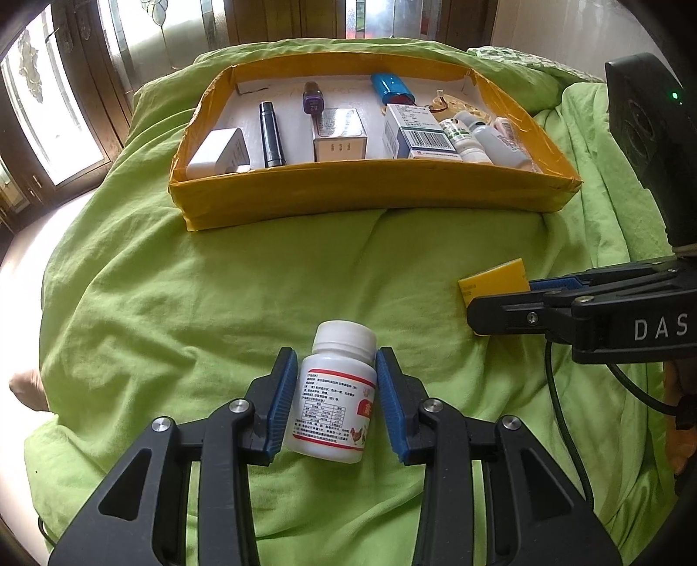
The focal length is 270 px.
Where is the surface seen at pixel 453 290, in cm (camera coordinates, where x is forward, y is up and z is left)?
(14.1, -0.2, -6.6)

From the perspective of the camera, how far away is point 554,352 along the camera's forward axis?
12.6 cm

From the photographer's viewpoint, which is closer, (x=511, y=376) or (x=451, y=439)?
(x=451, y=439)

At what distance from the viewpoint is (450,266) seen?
148mm

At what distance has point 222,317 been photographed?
12.7 cm

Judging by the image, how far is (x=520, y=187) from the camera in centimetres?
14.6

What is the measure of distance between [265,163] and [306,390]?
5.72 inches

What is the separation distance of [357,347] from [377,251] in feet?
0.21

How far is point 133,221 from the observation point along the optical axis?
0.14m

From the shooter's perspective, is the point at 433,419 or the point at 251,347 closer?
the point at 433,419

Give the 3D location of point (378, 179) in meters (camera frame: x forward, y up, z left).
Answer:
(0.137, 0.058, -0.023)

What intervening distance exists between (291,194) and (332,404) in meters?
0.11

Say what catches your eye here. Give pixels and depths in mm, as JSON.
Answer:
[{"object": "black tube", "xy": [271, 133], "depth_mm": 178}, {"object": "white charger", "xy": [218, 153], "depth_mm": 133}, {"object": "purple marker", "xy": [312, 97], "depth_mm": 139}, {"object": "white pill bottle", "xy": [333, 407], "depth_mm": 92}, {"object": "blue battery", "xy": [390, 87], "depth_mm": 217}, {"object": "yellow cardboard box", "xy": [370, 192], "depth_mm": 147}]

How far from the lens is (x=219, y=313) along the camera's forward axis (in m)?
0.13

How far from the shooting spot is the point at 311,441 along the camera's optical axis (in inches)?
3.47

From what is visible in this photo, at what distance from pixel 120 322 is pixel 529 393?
0.752 feet

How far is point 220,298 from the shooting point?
131 mm

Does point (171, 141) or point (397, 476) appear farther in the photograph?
point (171, 141)
